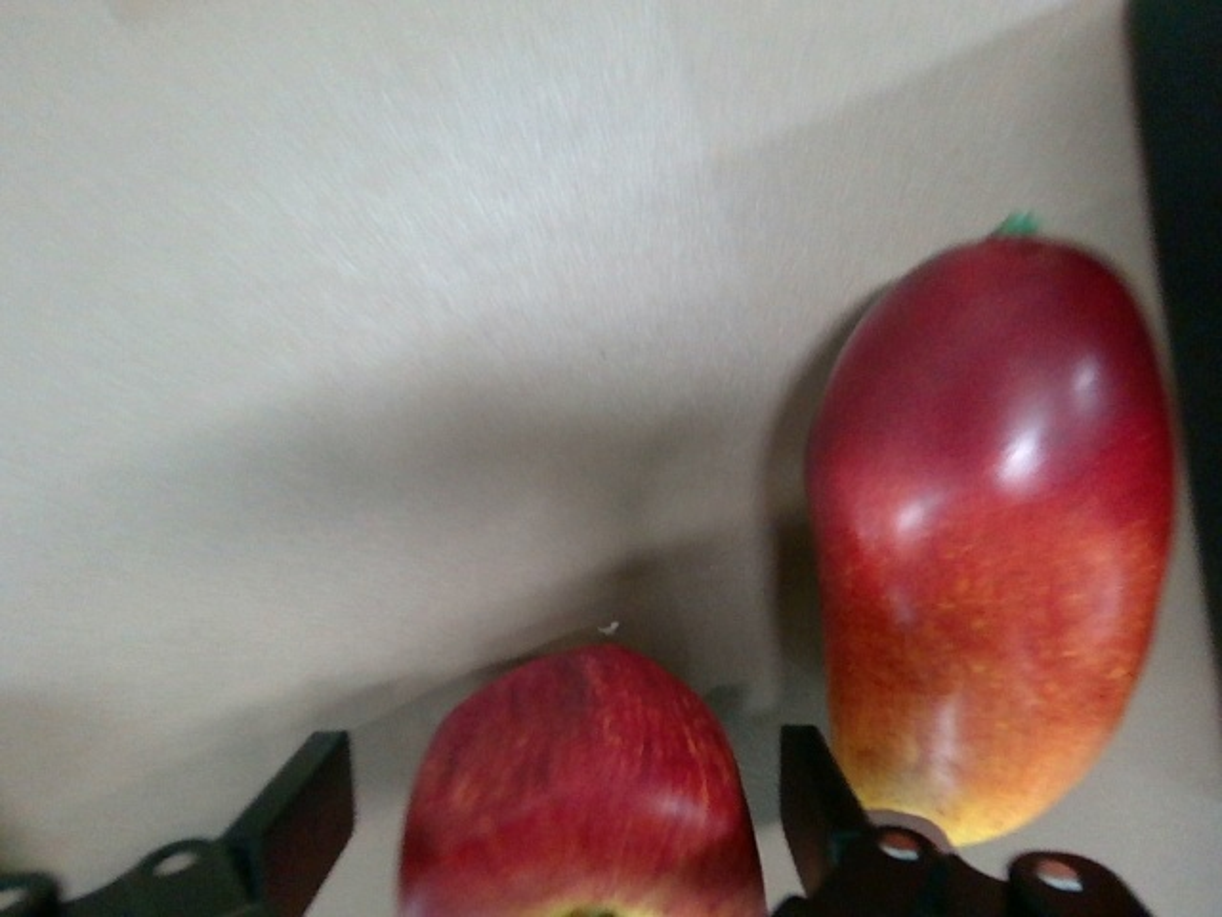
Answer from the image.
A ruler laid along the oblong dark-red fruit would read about 10.9 cm.
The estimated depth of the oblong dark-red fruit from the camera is 12.0 cm.
